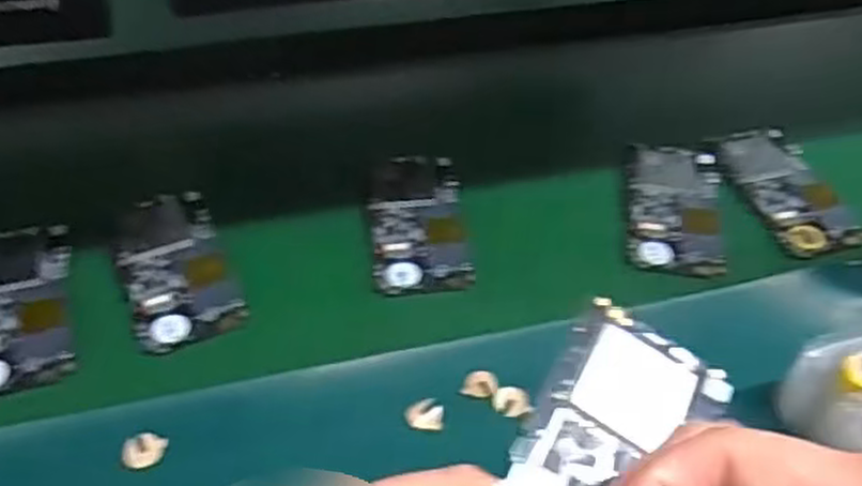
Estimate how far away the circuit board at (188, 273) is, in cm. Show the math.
Endpoints: (146, 200), (197, 342)
Physical size ≈ 9.6 cm
Size in pixels = √((197 - 146)² + (342 - 200)²) = 151 px
Focal length ≈ 830 px
Distance = focal length · physical size / size in pixels = 830 · 9.6 / 151 = 52.8 cm
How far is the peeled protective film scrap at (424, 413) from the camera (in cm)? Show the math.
Endpoints: (403, 415), (444, 415)
Physical size ≈ 2.2 cm
Size in pixels = 444 - 403 = 41 px
Distance = focal length · physical size / size in pixels = 830 · 2.2 / 41 = 44.5 cm
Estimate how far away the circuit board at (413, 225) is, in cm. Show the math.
Endpoints: (420, 155), (420, 292)
Physical size ≈ 9.4 cm
Size in pixels = 292 - 155 = 137 px
Distance = focal length · physical size / size in pixels = 830 · 9.4 / 137 = 56.9 cm
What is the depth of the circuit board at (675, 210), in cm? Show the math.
Endpoints: (674, 146), (674, 272)
Physical size ≈ 9.0 cm
Size in pixels = 272 - 146 = 126 px
Distance = focal length · physical size / size in pixels = 830 · 9.0 / 126 = 59.3 cm
